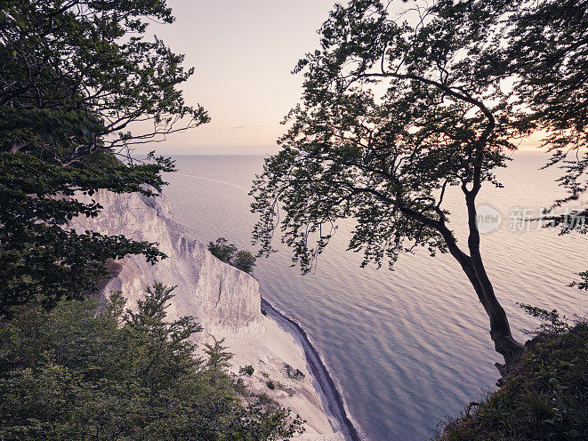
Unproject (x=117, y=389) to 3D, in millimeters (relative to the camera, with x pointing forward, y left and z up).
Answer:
(10088, 6072, -5924)

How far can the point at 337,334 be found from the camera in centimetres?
3965

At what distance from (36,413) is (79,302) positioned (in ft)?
21.6

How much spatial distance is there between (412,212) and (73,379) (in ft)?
45.5

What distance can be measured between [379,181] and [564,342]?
8.00 metres

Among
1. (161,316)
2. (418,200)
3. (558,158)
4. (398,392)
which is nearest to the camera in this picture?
(558,158)

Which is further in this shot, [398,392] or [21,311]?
[398,392]

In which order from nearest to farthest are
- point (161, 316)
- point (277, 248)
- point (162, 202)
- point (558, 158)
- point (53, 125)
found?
point (53, 125) < point (558, 158) < point (161, 316) < point (162, 202) < point (277, 248)

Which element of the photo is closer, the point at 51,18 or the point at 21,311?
the point at 51,18

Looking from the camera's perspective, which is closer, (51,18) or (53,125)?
(53,125)

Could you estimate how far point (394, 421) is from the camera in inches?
1043

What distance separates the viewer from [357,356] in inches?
1403

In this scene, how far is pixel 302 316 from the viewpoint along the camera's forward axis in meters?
44.5

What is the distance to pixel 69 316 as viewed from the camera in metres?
13.0

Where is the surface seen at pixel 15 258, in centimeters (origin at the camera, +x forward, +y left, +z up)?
(608, 565, -77)

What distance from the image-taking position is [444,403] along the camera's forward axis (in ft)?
91.4

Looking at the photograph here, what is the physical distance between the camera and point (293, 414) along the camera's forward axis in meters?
22.8

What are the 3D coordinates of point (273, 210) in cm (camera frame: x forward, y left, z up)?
(1151, 78, 44)

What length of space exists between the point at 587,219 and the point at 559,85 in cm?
438

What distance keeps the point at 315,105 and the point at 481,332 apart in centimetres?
4241

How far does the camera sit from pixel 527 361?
22.8ft

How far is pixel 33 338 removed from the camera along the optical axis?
1184 cm

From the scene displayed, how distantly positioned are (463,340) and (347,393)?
727 inches
